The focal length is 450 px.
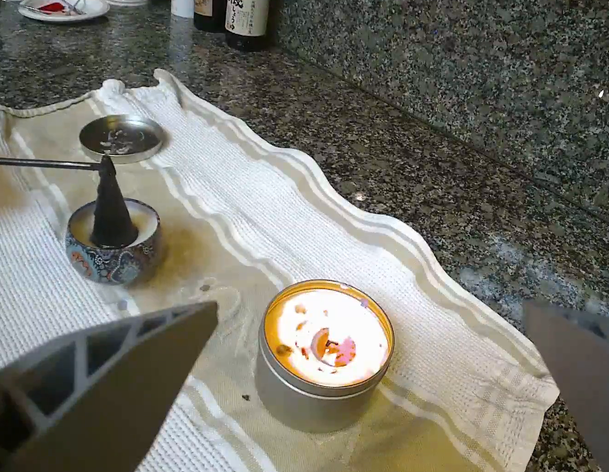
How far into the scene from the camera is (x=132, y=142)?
471 mm

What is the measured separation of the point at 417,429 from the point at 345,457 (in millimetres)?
50

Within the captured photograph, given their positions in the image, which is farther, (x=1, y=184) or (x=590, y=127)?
(x=590, y=127)

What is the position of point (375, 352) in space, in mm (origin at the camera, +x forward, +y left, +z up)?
(273, -42, -72)

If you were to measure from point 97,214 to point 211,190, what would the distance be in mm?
140

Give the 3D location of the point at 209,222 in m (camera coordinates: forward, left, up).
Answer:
(0.397, 0.083, 0.011)

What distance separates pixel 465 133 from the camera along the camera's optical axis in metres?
0.599

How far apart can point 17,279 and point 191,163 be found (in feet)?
0.643

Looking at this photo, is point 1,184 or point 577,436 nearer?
point 577,436

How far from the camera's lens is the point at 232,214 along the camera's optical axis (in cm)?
41.1

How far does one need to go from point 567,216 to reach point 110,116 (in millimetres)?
546

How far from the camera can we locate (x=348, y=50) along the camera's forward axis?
68.3cm

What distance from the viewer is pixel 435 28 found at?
566 millimetres

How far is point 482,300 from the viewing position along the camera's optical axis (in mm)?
382

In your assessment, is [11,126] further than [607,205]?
No

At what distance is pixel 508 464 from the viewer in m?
0.263

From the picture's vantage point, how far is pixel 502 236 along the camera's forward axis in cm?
45.7
